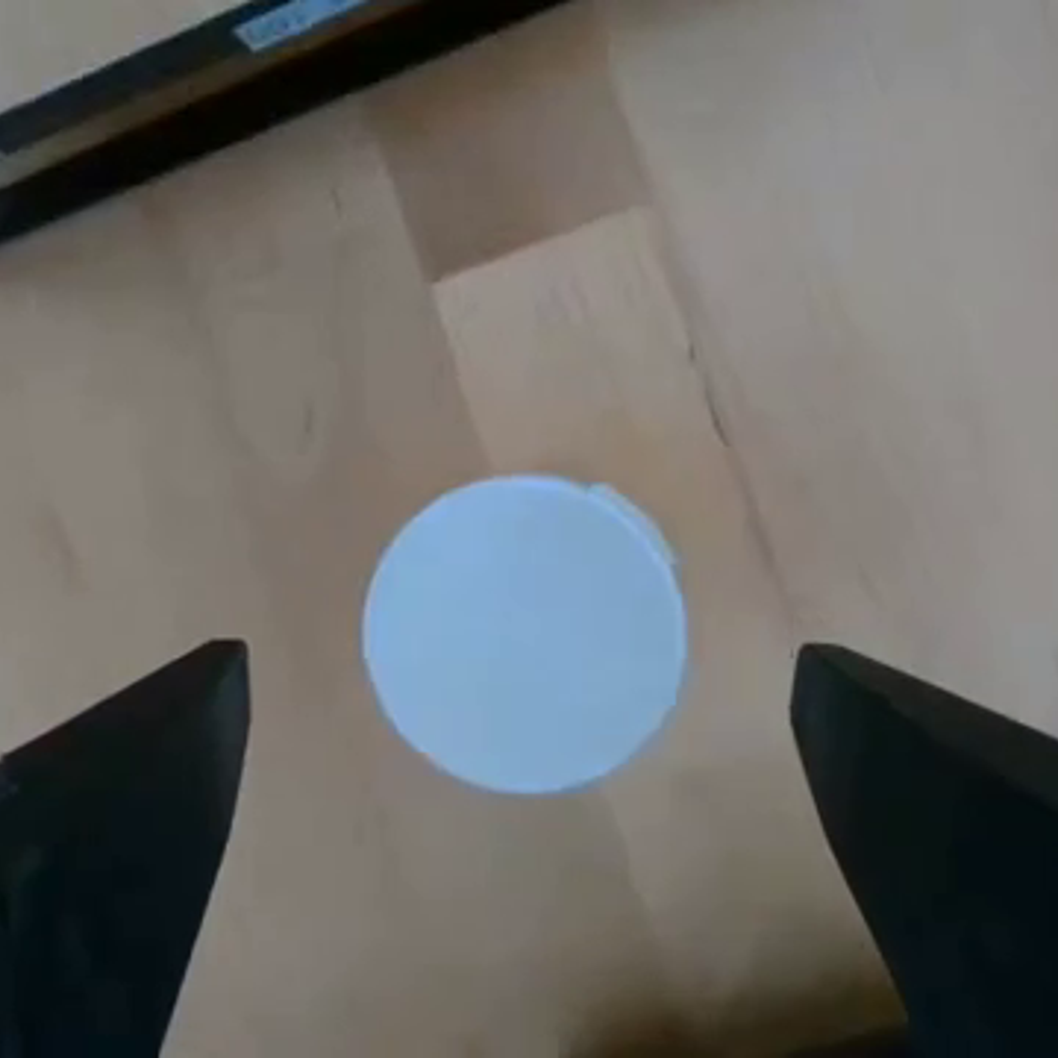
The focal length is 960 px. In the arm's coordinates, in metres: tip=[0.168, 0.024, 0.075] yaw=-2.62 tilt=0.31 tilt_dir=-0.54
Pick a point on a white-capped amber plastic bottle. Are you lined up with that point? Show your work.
White-capped amber plastic bottle: pixel (527, 636)
Going straight down, the gripper lands at: (546, 643)
Error right in the image ≈ -0.003 m
Error up in the image ≈ 0.001 m
Image right, in the arm's axes = (cos(yaw), sin(yaw)) = (cos(-2.62), sin(-2.62)) = (-0.867, -0.498)
Image up, in the arm's axes = (-sin(yaw), cos(yaw)) = (0.498, -0.867)
Move = error right × image right + error up × image up = -0.003 × (-0.867, -0.498) + 0.001 × (0.498, -0.867) = (0.003, 0.001) m
Goal = tip + move = (0.168, 0.024) + (0.003, 0.001) = (0.171, 0.025) m
Distance to move = √(0.003² + 0.001²) = 0.003 m
Lined up (within 0.02 m)? 0.003 < 0.02, so yes
